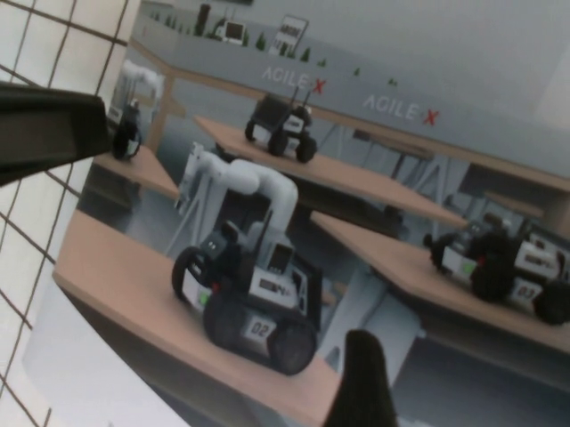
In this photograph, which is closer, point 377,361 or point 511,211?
point 377,361

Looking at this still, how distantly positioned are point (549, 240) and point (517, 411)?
0.042m

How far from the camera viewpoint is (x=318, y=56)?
170 mm

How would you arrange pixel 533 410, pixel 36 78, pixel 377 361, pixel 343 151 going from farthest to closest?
1. pixel 36 78
2. pixel 343 151
3. pixel 533 410
4. pixel 377 361

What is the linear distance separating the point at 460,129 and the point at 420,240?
0.102 ft

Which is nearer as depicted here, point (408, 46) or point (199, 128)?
point (408, 46)

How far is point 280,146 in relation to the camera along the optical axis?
0.175 m

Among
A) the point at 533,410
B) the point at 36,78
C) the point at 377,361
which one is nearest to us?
the point at 377,361

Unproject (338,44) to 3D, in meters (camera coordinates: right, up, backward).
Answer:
(0.017, 0.055, -0.166)

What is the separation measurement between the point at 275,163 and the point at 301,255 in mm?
32

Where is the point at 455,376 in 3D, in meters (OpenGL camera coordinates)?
(0.044, -0.039, -0.140)

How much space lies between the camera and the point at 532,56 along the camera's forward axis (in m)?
0.135

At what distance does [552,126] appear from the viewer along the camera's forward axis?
13.1 cm

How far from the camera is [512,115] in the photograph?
0.447 ft

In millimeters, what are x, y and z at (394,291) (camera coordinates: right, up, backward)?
(31, -18, -150)

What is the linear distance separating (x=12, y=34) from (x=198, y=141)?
0.223 m

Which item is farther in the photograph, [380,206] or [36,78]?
[36,78]

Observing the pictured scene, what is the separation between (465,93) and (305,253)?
64mm

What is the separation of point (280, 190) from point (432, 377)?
7.1 centimetres

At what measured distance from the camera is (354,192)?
6.29 inches

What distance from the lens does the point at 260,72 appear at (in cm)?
18.2

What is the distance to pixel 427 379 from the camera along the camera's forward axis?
144mm

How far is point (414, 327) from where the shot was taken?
146 mm
